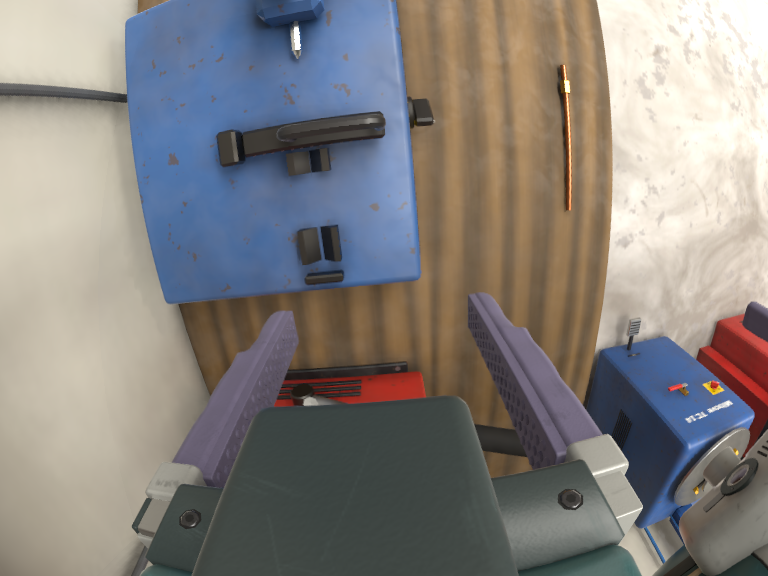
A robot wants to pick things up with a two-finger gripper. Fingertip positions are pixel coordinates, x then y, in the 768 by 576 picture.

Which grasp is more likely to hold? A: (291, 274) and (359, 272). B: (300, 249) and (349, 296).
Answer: A

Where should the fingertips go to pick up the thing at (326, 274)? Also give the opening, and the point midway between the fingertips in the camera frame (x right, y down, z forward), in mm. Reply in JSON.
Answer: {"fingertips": [[323, 260], [327, 289]], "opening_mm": 31, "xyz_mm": [-61, -13, 372]}

